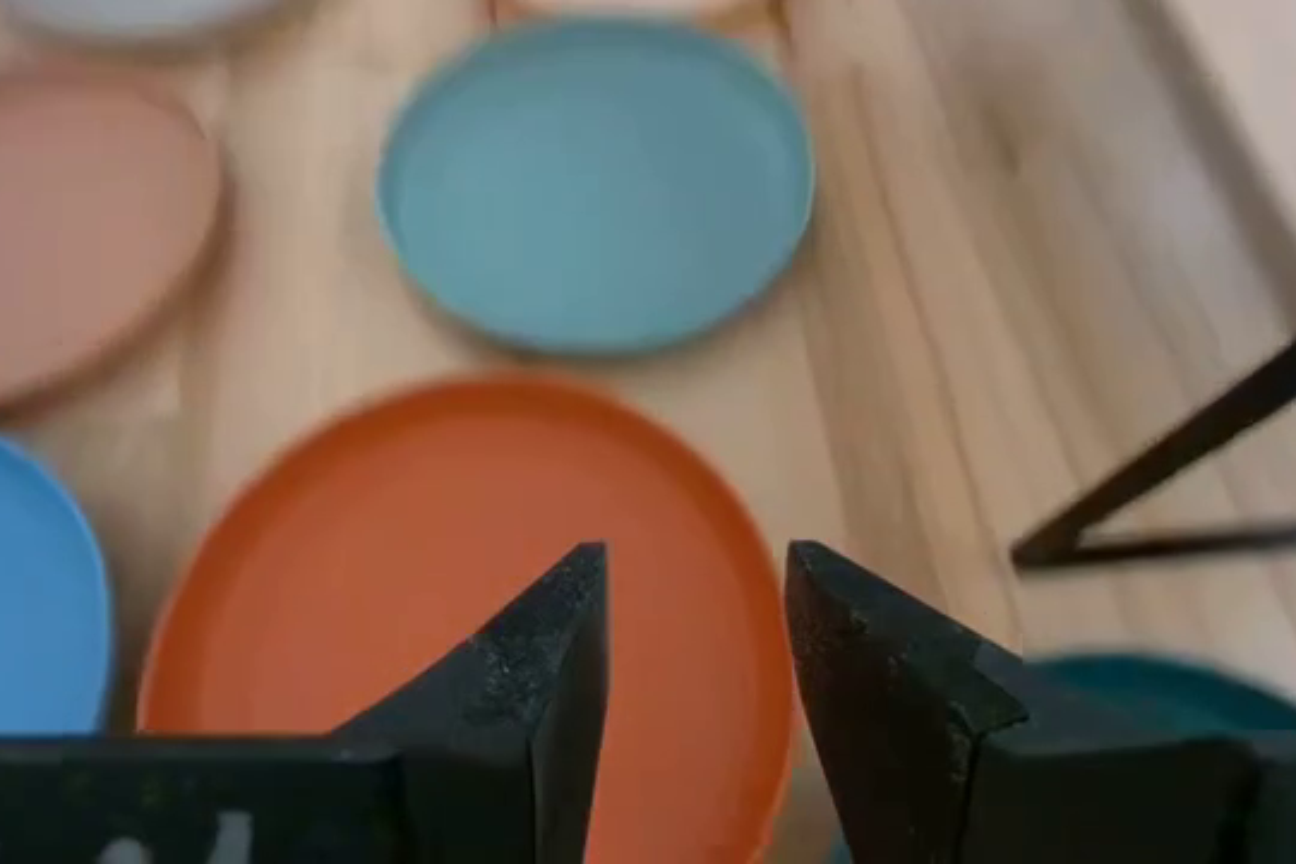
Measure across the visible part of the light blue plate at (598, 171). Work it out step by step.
True size ≈ 18.4 cm
Opposite edges: (380, 187), (812, 187)
Size in the image = 812 - 380 = 432 px
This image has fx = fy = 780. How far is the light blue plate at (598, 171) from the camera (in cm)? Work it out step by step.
Depth = focal length * true size / size in the image = 780 * 18.4 / 432 = 33.2 cm
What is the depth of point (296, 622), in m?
0.258
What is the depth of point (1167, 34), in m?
0.384
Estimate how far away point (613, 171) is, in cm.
34.5
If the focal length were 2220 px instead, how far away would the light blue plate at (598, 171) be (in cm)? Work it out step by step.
Depth = focal length * true size / size in the image = 2220 * 18.4 / 432 = 94.6 cm
